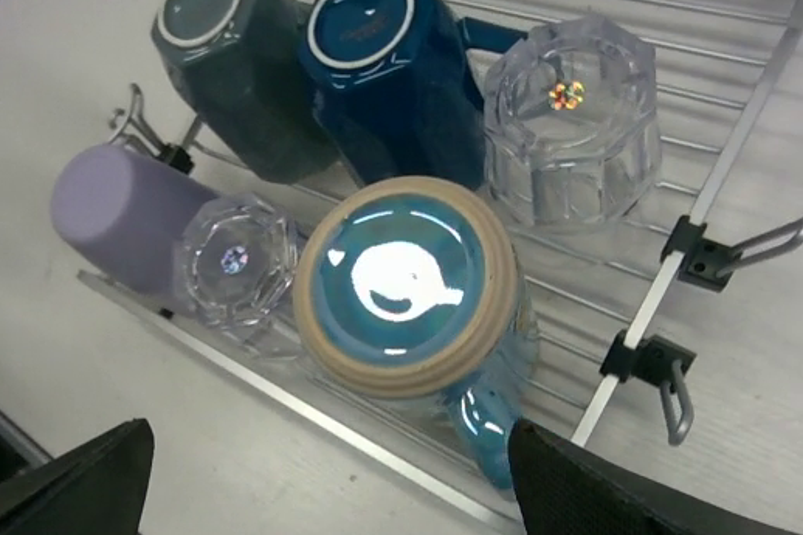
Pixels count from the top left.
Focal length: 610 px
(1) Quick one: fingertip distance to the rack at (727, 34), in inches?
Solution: 14.1 inches
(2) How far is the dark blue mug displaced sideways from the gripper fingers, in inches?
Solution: 0.9 inches to the right
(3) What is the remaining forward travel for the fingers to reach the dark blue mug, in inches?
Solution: 6.3 inches
